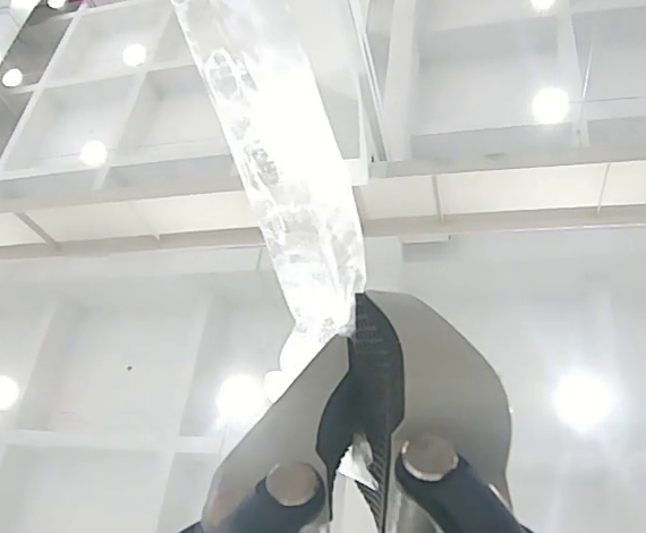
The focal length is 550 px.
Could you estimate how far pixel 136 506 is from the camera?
3490 millimetres

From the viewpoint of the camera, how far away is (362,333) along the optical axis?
0.365 feet

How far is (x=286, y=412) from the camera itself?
0.324ft

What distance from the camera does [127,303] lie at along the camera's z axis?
407.1cm

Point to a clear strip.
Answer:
(245,106)

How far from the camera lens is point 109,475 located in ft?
11.885

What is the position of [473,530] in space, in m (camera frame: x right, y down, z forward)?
(0.020, 0.037, 0.070)

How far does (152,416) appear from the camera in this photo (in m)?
3.699

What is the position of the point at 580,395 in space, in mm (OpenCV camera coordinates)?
(1466, 772, 2976)

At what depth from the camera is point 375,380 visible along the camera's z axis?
0.105 meters

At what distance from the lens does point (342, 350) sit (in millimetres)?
112
